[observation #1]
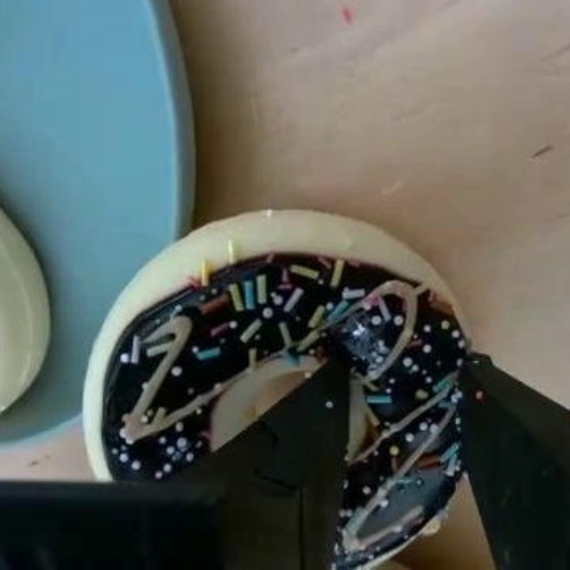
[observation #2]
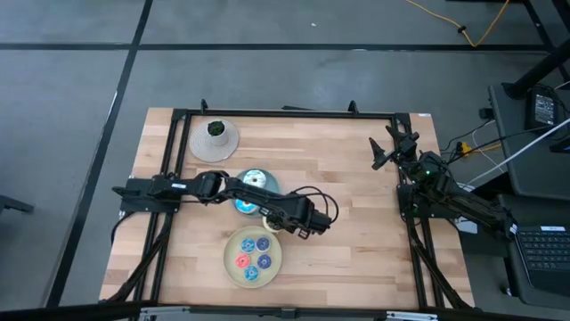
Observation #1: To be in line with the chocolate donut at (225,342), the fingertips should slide 3 centimetres to the left.
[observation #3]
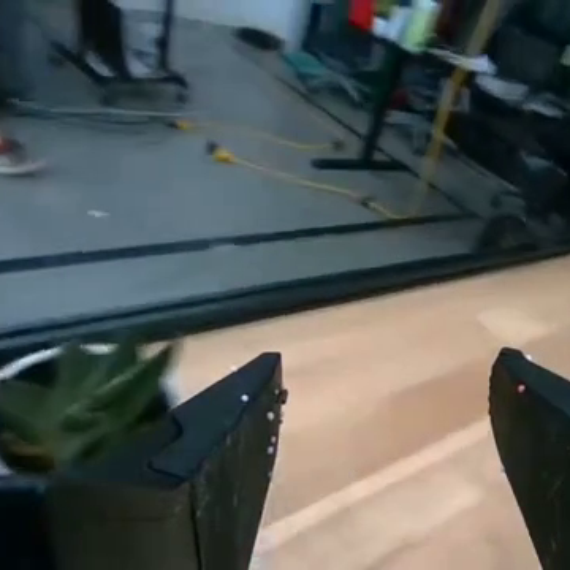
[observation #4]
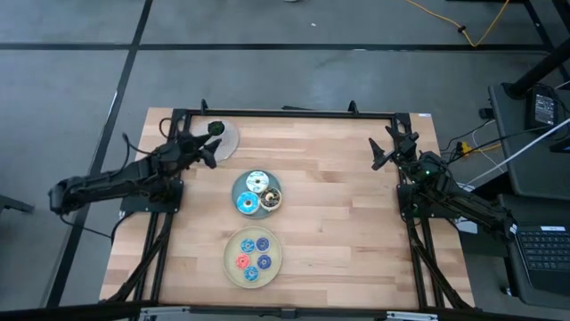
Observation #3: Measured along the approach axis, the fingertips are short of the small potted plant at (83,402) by 6 centimetres.
